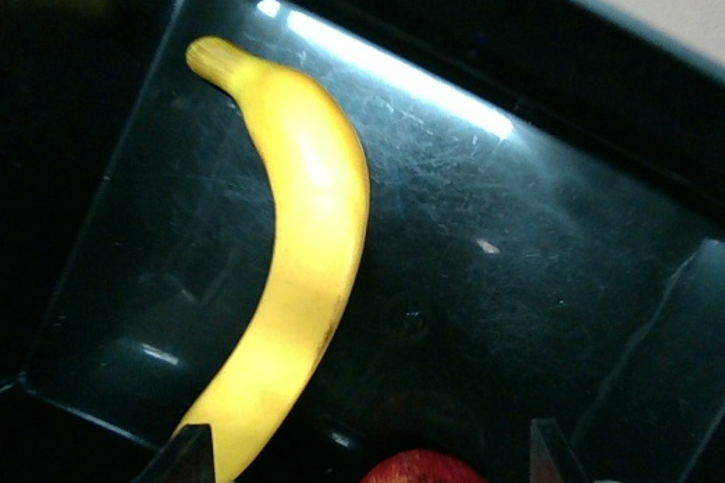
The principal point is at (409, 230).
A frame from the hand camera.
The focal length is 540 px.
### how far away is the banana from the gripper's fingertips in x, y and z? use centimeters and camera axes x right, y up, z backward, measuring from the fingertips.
(-3.0, 4.8, -3.6)

